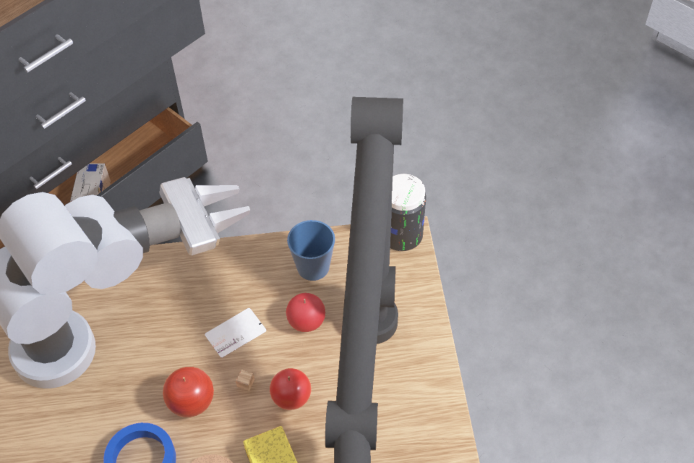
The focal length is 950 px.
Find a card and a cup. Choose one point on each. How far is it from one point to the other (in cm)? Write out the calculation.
Card: pixel (235, 332), depth ≈ 154.1 cm
Cup: pixel (311, 245), depth ≈ 161.2 cm
Difference across the image ≈ 18.5 cm
Depth difference = 161.2 − 154.1 = 7.1 cm
Distance = √(difference across the image² + depth difference²) = √(18.5² + 7.1²) = 19.8 cm
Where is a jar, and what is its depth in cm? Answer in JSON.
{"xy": [407, 212], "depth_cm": 154.2}
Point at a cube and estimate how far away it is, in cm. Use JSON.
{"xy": [245, 380], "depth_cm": 146.7}
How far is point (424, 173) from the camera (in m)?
2.533
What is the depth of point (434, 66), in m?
2.772
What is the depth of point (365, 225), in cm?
126.7
